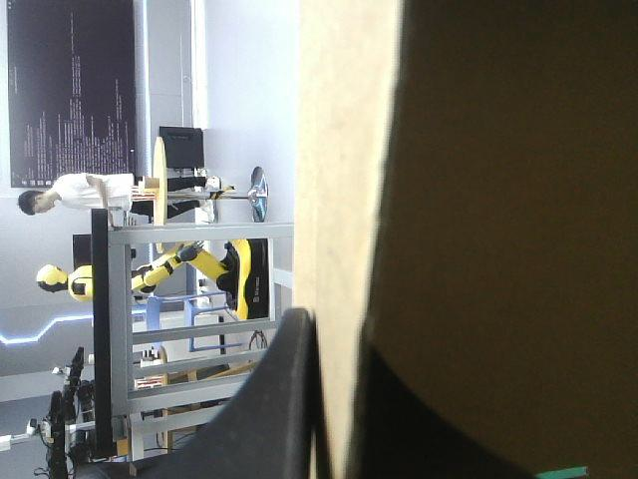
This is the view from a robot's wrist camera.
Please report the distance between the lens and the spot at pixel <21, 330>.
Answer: 382.0cm
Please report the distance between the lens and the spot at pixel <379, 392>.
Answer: 7.9cm
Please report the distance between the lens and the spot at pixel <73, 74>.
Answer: 365.6cm
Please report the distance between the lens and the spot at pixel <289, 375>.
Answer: 8.5cm
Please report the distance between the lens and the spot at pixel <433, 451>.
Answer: 6.2cm
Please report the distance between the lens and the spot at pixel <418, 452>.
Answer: 6.3cm
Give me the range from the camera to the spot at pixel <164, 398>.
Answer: 112.2cm
